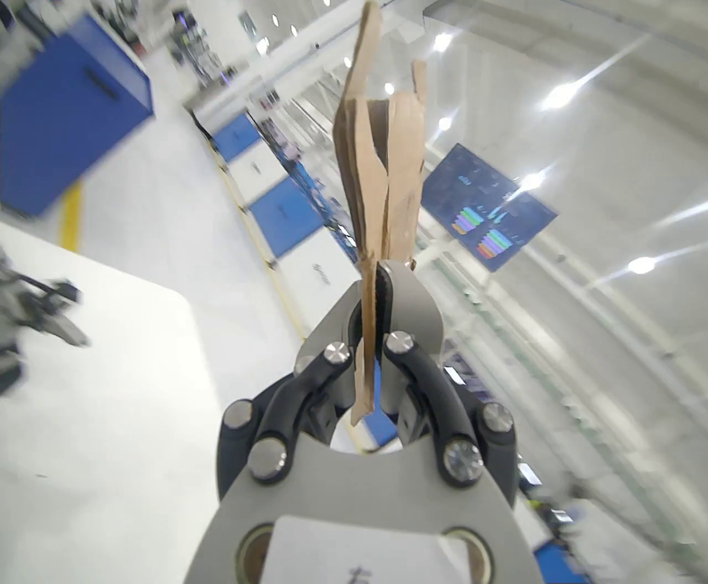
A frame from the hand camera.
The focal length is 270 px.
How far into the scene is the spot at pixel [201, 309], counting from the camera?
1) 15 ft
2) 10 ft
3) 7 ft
3
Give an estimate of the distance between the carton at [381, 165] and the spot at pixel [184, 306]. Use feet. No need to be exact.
3 ft
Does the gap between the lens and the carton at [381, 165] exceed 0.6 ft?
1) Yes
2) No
2
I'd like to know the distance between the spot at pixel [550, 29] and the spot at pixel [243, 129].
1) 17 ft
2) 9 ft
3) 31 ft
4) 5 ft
1
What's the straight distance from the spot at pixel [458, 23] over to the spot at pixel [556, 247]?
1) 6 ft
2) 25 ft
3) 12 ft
3
